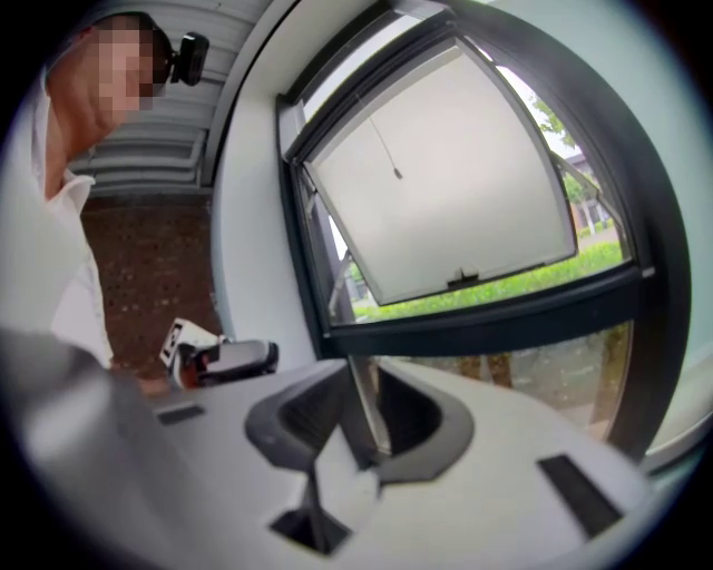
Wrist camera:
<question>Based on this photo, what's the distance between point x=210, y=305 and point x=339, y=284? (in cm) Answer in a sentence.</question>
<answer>Measured in 3D, the distance from point x=210, y=305 to point x=339, y=284 is 133.3 centimeters.</answer>
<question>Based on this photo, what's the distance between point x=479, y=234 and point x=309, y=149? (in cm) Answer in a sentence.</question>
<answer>Measured in 3D, the distance from point x=479, y=234 to point x=309, y=149 is 74.1 centimeters.</answer>
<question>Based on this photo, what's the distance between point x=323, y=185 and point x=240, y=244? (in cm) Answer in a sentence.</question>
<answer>Measured in 3D, the distance from point x=323, y=185 to point x=240, y=244 is 46.6 centimeters.</answer>
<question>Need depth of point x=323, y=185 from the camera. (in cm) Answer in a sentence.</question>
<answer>The distance between the lens and point x=323, y=185 is 72.2 centimeters.</answer>
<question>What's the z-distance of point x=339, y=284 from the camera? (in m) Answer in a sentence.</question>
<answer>Point x=339, y=284 is at a depth of 0.676 meters.</answer>
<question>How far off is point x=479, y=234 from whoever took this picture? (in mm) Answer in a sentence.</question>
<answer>In this image, the depth of point x=479, y=234 is roughly 484 millimeters.</answer>
